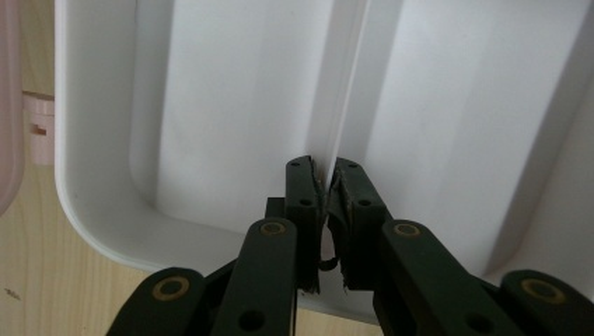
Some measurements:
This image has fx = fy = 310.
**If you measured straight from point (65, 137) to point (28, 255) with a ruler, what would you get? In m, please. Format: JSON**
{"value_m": 0.246}

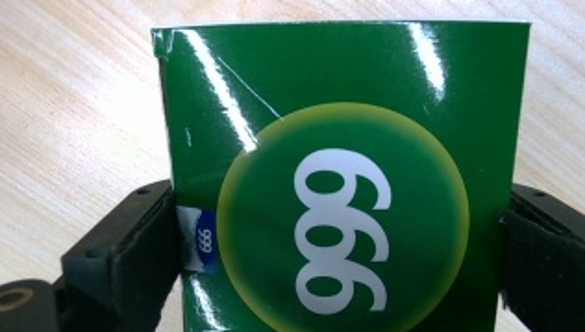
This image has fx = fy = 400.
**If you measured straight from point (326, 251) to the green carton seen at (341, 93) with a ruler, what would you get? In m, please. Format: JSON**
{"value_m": 0.032}

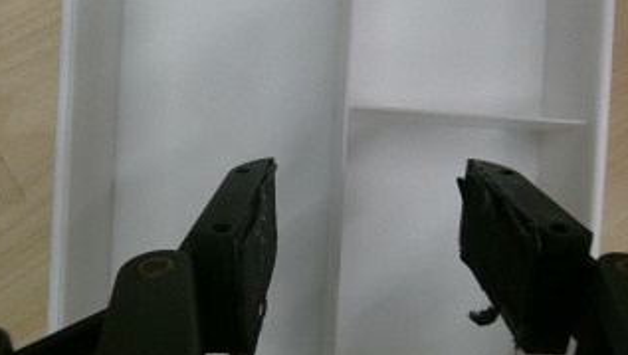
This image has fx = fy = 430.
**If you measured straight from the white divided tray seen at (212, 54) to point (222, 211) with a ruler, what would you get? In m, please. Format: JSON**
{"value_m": 0.083}

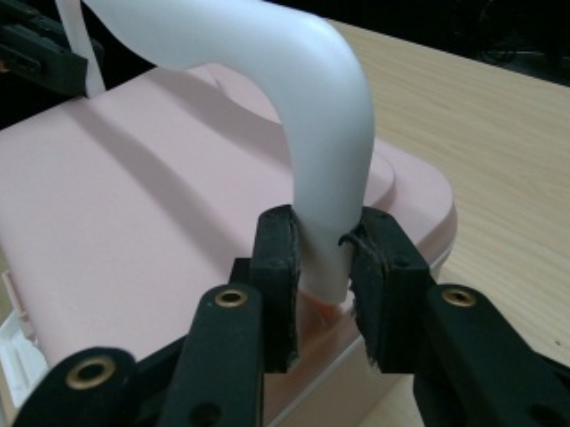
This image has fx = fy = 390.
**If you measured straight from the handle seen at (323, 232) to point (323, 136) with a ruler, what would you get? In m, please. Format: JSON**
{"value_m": 0.023}

